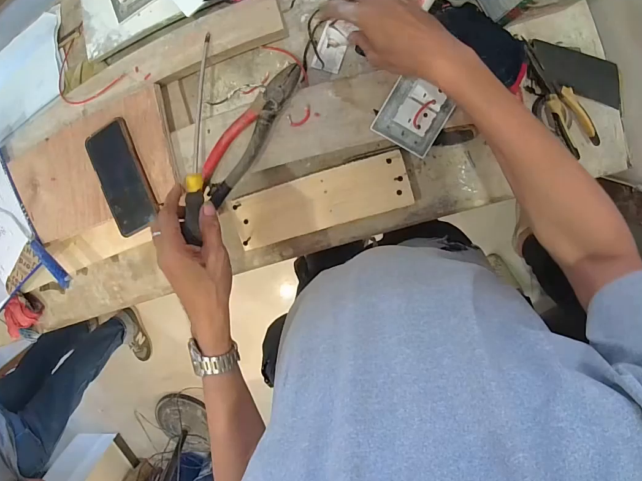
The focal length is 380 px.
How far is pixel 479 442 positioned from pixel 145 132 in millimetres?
521

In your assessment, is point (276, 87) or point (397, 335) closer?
point (397, 335)

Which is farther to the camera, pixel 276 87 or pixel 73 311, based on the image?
pixel 73 311

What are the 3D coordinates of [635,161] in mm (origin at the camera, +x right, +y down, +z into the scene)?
(554, -156, 485)

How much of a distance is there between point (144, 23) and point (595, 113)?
0.72 meters

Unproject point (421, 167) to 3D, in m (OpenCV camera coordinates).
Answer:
(0.143, -0.106, 0.519)

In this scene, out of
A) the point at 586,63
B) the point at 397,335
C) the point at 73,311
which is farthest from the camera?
the point at 73,311

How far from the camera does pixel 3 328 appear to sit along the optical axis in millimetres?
747

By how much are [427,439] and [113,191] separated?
1.679 ft

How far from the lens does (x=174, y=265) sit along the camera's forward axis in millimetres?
402

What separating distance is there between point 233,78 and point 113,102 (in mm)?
185

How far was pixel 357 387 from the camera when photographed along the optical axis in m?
0.26

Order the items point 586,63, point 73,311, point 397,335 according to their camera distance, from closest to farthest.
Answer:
point 397,335
point 586,63
point 73,311

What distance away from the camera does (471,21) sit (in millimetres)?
453

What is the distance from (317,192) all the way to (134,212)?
26.6cm

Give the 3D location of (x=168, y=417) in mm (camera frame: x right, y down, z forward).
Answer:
(-885, 990, 1851)

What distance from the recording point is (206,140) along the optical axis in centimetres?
48.9

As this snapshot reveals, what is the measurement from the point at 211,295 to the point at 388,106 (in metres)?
0.31

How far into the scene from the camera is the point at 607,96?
41.5 cm

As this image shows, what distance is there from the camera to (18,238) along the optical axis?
541 millimetres

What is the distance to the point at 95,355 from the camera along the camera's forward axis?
1415 mm

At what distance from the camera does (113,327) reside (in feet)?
5.20
